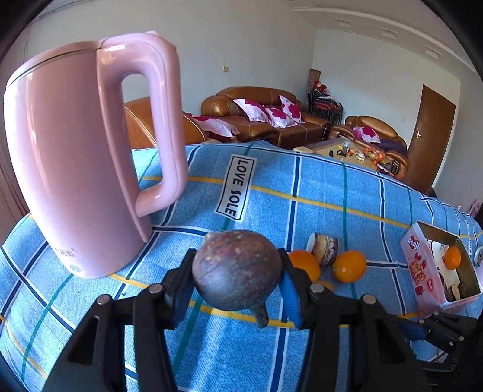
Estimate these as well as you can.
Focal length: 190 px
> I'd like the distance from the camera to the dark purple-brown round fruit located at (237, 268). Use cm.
About 8.1cm.
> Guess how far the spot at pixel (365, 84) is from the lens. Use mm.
Approximately 2519mm.
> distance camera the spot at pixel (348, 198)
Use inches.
9.3in, roughly.
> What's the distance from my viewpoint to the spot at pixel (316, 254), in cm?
I'd say 17.2cm.
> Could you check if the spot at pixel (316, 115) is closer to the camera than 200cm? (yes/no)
no
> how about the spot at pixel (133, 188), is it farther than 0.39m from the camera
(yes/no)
no
